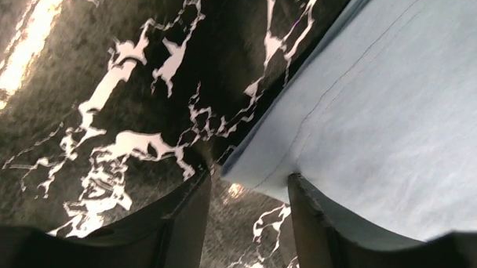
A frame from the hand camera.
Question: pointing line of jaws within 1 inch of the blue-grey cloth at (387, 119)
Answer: no

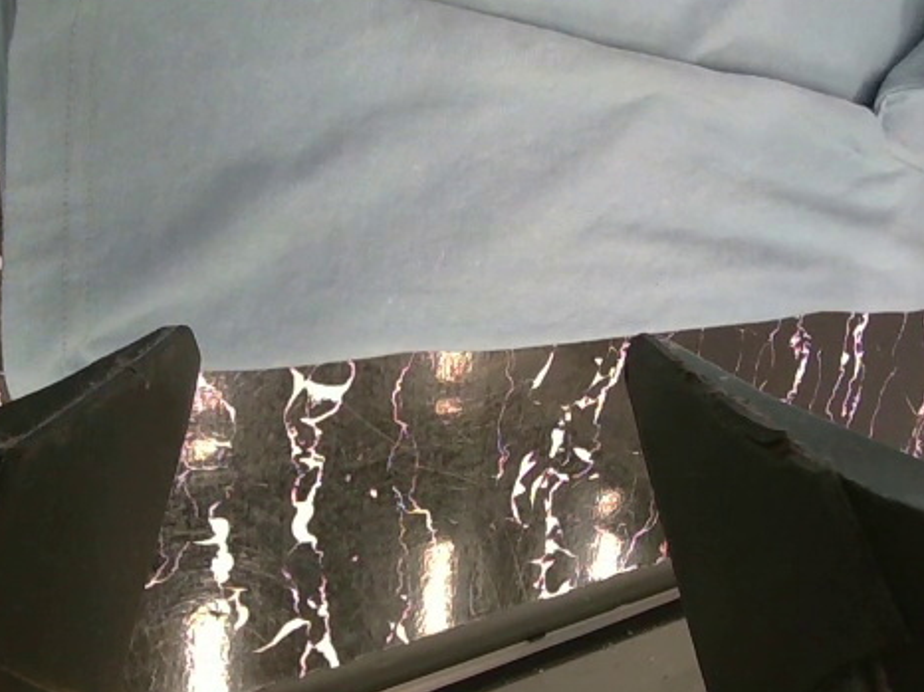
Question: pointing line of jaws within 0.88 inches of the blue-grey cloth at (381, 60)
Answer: no

